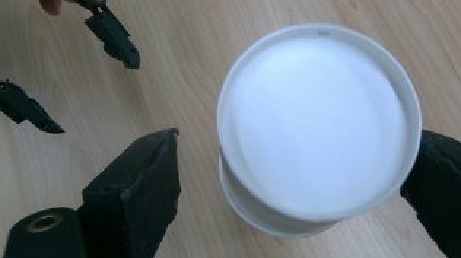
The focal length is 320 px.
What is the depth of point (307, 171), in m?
0.088
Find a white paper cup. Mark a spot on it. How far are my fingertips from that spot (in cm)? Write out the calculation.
Where the fingertips would meet: at (290, 149), depth ≈ 11.2 cm
White paper cup: at (320, 120), depth ≈ 9.2 cm
Ahead = object depth - fingertip depth = 9.2 - 11.2 = -2.0 cm
Right of the fingertips ≈ 0.7 cm
Down from the fingertips ≈ -1.0 cm
Distance = √(ahead² + right² + down²) = √((-2.0)² + 0.7² + (-1.0)²) = 2.3 cm
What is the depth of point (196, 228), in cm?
25.3
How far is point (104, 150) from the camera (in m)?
0.269
